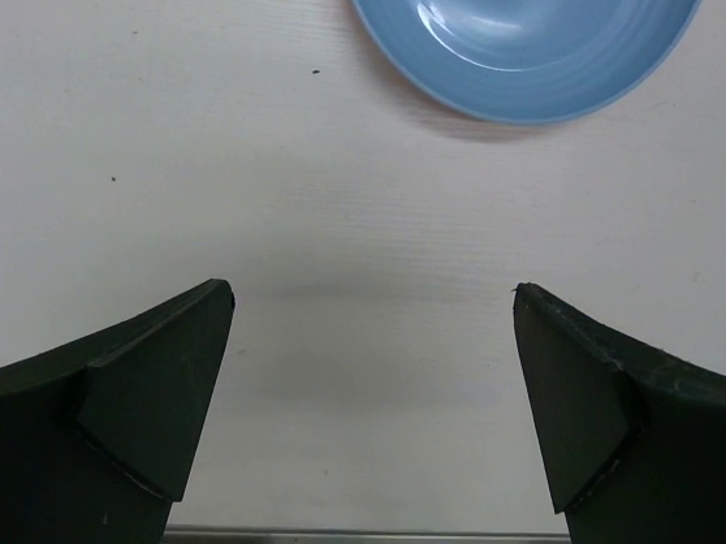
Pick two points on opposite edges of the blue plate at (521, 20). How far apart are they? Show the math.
True size ≈ 17.2 cm
Edges: (363, 21), (688, 21)
Size in pixels = 688 − 363 = 325 px
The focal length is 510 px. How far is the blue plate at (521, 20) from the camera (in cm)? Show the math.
Depth = focal length × true size ÷ size in pixels = 510 × 17.2 ÷ 325 = 27.0 cm
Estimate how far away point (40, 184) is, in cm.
30.0
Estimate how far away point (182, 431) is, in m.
0.118
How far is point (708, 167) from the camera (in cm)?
32.0
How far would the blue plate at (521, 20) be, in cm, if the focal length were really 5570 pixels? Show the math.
Depth = focal length × true size ÷ size in pixels = 5570 × 17.2 ÷ 325 = 294.8 cm
